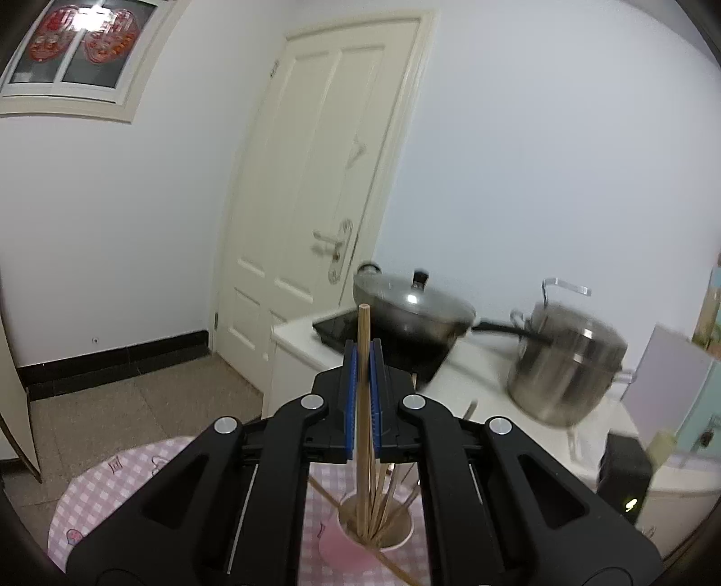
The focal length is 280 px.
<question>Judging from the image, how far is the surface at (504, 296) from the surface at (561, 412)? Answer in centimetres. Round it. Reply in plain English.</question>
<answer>I get 43 centimeters.</answer>
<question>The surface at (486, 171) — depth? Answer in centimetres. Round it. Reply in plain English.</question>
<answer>Its depth is about 78 centimeters.</answer>
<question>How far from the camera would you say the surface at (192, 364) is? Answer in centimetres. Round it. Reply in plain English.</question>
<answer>That's 136 centimeters.</answer>
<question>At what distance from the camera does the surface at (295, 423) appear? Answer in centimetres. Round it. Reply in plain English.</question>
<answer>It's roughly 7 centimeters from the lens.</answer>
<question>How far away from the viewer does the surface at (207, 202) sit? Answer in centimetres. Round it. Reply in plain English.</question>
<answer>Looks like 133 centimeters.</answer>
